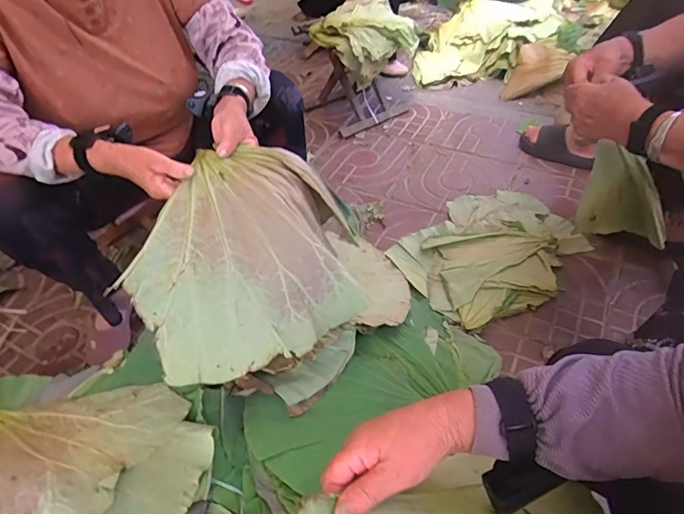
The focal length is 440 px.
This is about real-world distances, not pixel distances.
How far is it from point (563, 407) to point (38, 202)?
2.516 feet

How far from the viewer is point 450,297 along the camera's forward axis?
0.96 metres

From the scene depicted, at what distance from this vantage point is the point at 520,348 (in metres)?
0.89

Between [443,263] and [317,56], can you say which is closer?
[443,263]

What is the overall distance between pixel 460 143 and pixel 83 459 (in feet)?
4.21

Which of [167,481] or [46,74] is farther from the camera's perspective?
[46,74]

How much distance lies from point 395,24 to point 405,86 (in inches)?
15.39

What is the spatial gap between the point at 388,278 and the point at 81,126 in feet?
2.17

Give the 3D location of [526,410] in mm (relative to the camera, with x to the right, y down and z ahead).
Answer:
(145, 120, 333)

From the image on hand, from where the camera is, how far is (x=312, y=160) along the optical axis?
1.40 metres

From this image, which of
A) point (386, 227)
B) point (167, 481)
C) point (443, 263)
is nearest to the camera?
point (167, 481)

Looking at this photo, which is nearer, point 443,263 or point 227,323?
point 227,323

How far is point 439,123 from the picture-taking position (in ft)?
4.95

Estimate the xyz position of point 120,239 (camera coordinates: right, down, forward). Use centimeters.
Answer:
(-58.3, -4.7, 118.2)

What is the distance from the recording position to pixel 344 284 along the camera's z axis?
2.155 ft

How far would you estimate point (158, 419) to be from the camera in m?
0.64

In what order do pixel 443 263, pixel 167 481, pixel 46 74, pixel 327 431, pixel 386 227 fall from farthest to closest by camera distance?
1. pixel 386 227
2. pixel 443 263
3. pixel 46 74
4. pixel 327 431
5. pixel 167 481

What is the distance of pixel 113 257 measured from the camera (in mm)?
1185

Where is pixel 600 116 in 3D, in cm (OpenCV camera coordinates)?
(35.4, -19.3, 57.9)

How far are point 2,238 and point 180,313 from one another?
1.176 ft

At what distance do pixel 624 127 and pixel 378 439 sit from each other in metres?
0.51

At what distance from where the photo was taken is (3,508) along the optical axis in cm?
56.0

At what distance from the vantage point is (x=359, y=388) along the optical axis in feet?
2.35
